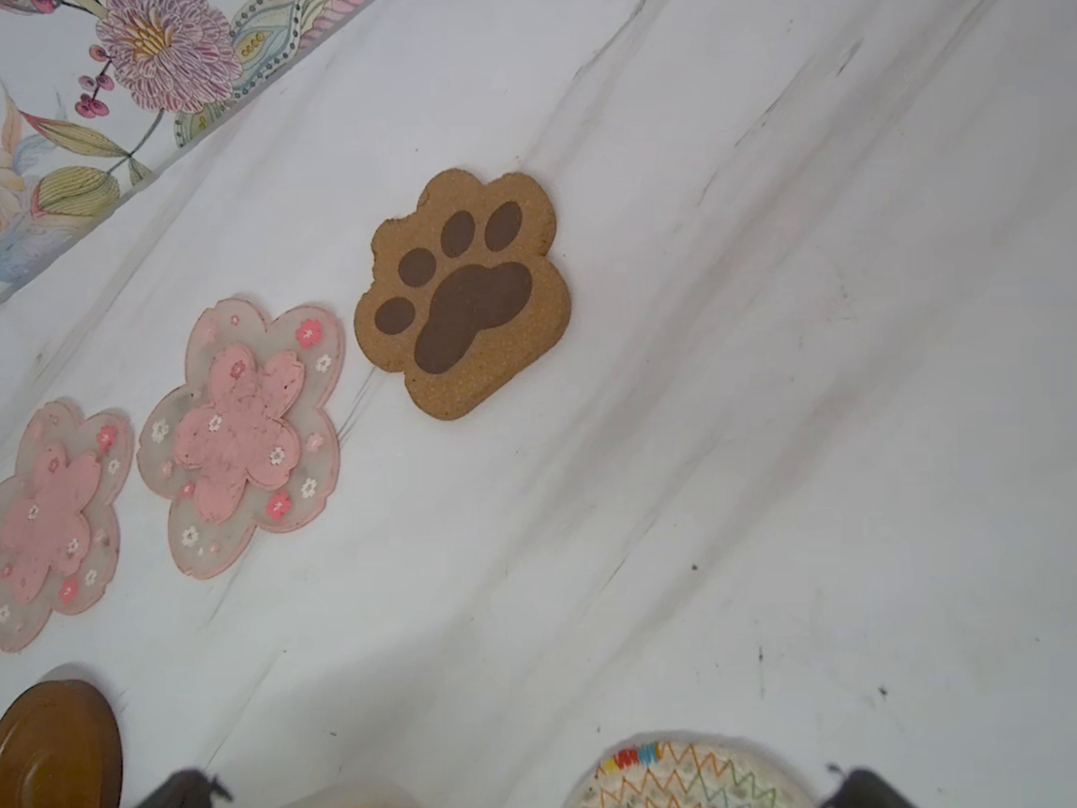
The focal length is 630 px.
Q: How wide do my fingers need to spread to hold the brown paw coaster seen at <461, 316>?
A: Side to side, the width of the brown paw coaster seen at <461, 316> is about 113 mm.
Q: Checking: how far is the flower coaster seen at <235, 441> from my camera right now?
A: The flower coaster seen at <235, 441> has a depth from the camera of 356 mm.
